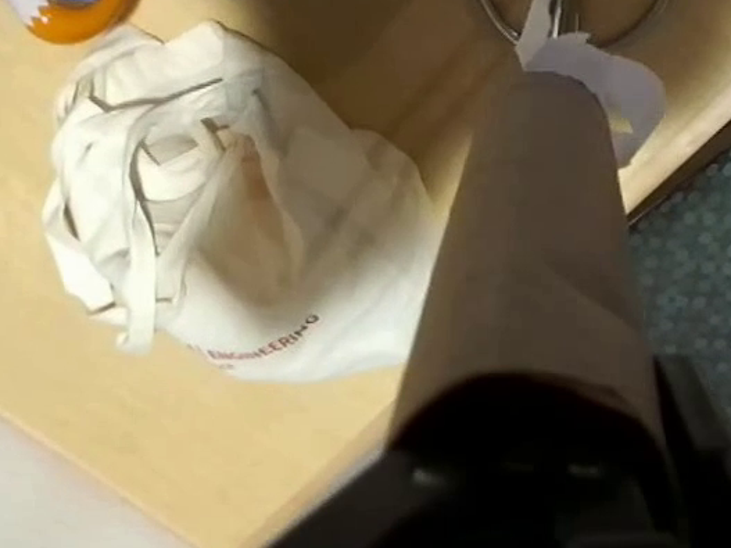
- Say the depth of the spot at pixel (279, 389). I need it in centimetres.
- Roughly 85.8 cm.
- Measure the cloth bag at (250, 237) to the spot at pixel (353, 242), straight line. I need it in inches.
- Roughly 2.6 in.
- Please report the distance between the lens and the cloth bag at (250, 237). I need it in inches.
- Roughly 26.1 in.
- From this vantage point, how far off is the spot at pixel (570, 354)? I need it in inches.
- Roughly 5.1 in.
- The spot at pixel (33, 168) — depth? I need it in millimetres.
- Roughly 805 mm.
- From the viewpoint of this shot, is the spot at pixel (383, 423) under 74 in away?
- Yes.
